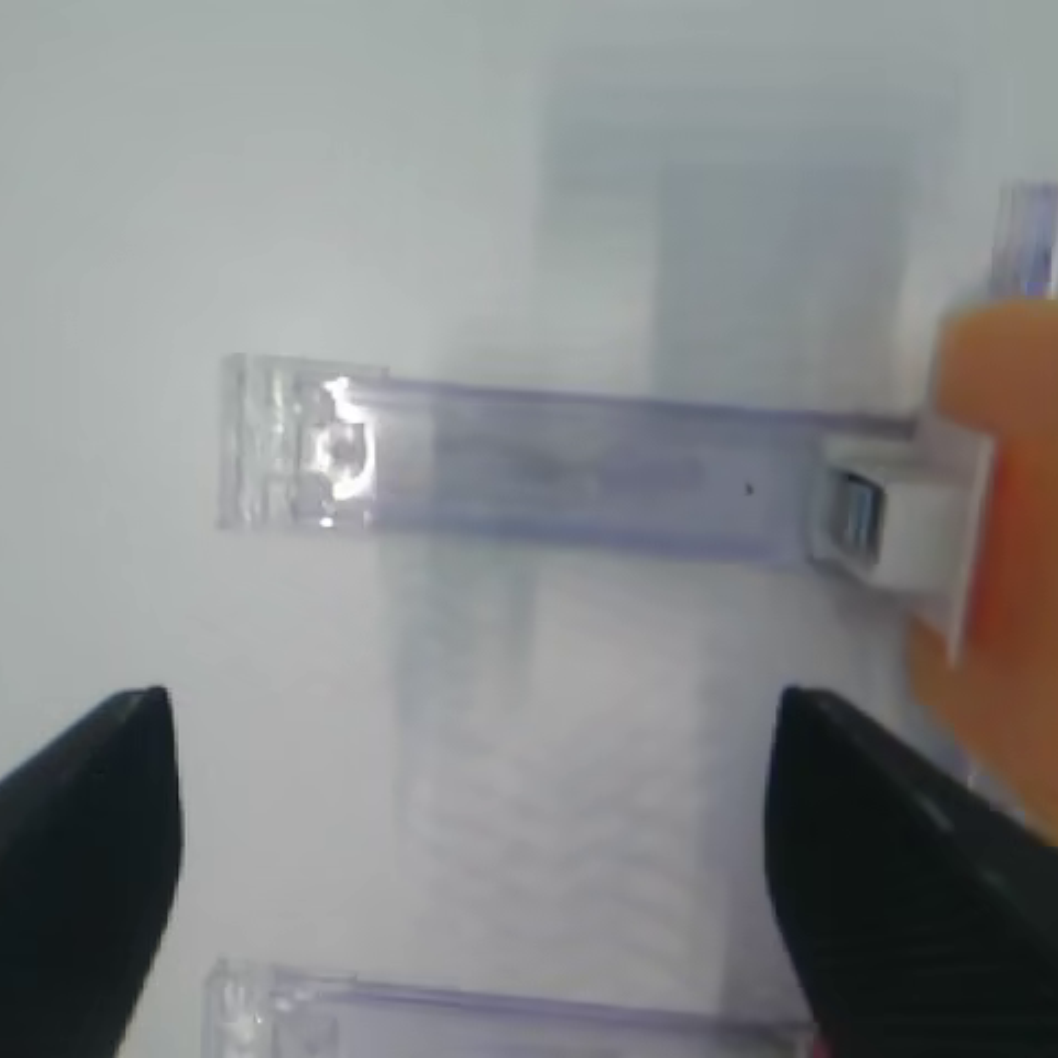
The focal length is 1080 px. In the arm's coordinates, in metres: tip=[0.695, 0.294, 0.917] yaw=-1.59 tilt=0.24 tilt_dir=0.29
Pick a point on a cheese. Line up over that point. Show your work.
Cheese: pixel (1056, 571)
Going straight down, the gripper lands at: (505, 517)
Offset right in the image ≈ 0.089 m
Offset up in the image ≈ 0.005 m (as if seen from straight overhead; perspective puts the point's pixel below the landing spot)
Image right, in the arm's axes = (cos(yaw), sin(yaw)) = (cos(-1.59), sin(-1.59)) = (-0.019, -1.000)
Image up, in the arm's axes = (-sin(yaw), cos(yaw)) = (1.000, -0.019)
Move = offset right · image right + offset up · image up = 0.089 · (-0.019, -1.000) + 0.005 · (1.000, -0.019) = (0.003, -0.089) m
New position = tip + move = (0.695, 0.294) + (0.003, -0.089) = (0.698, 0.205) m
Length of the move = √(0.003² + (-0.089)²) = 0.089 m
Lined up already (within 0.02 m)? 0.089 ≥ 0.02, so no
